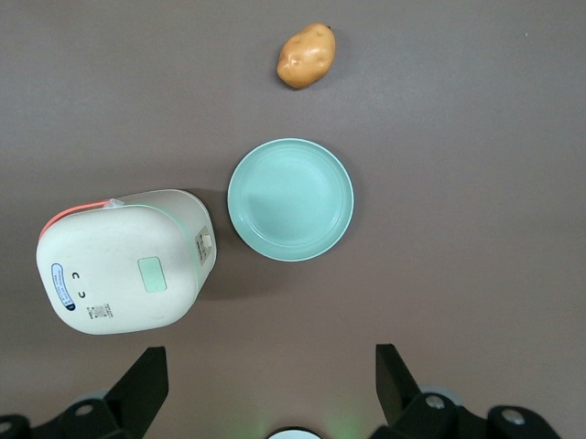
does the camera sit more than 30 centimeters from the spot at 246,150
Answer:
Yes
For this photo, is the spot at 327,124 or the spot at 527,359 closer to the camera?
Answer:
The spot at 327,124
Estimate depth: the spot at 533,338.
Answer:
About 64.0 centimeters
What distance separates the spot at 444,171 from the camera?
Answer:
About 56.5 centimeters
distance from the spot at 239,355 to the spot at 527,359?
Answer:
About 53.9 centimeters
